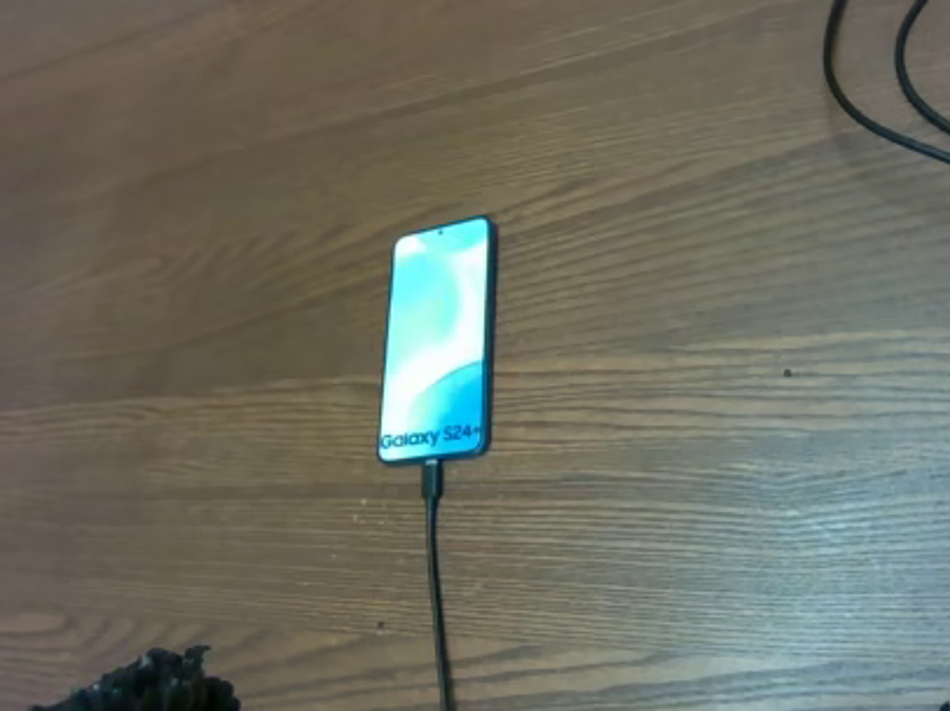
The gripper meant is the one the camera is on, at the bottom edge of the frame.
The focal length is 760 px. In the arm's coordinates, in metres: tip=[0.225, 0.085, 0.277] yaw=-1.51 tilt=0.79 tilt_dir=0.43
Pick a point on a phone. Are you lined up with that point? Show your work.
Phone: at (441, 300)
Going straight down, the gripper lands at: (801, 662)
Offset right in the image ≈ -0.206 m
Offset up in the image ≈ 0.216 m
Image right, in the arm's axes = (cos(yaw), sin(yaw)) = (cos(-1.51), sin(-1.51)) = (0.061, -0.998)
Image up, in the arm's axes = (-sin(yaw), cos(yaw)) = (0.998, 0.061)
Move = offset right × image right + offset up × image up = -0.206 × (0.061, -0.998) + 0.216 × (0.998, 0.061) = (0.203, 0.219) m
New position = tip + move = (0.225, 0.085) + (0.203, 0.219) = (0.428, 0.304) m
Length of the move = √(0.203² + 0.219²) = 0.299 m
Lined up (within 0.02 m)? 0.299 ≥ 0.02, so no
